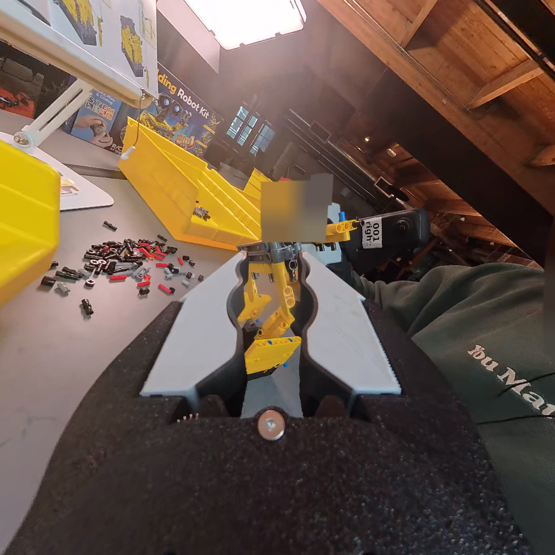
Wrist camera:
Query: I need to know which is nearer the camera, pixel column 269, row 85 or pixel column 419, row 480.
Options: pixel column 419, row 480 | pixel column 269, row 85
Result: pixel column 419, row 480
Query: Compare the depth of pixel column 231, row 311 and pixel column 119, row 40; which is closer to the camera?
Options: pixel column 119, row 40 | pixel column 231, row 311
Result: pixel column 231, row 311
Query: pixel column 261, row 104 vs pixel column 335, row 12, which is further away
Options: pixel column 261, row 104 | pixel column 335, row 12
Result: pixel column 261, row 104
